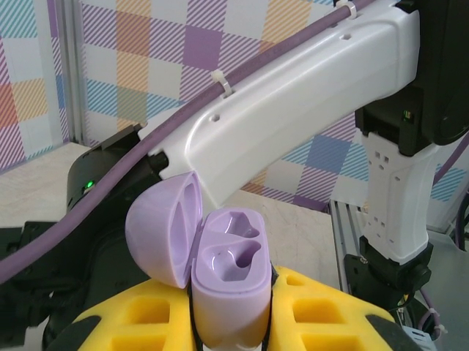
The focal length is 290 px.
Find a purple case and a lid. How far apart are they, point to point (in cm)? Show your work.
Purple case: at (222, 250), depth ~ 7.7 cm
Lid: at (163, 219), depth ~ 6.4 cm
Offset across the image ~ 1.6 cm
Depth offset = 7.7 - 6.4 = 1.3 cm
Distance = sqrt(offset across the image**2 + depth offset**2) = sqrt(1.6**2 + 1.3**2) = 2.1 cm
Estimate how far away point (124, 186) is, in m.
0.140
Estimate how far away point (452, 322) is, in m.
0.471
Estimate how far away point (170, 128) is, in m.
0.158
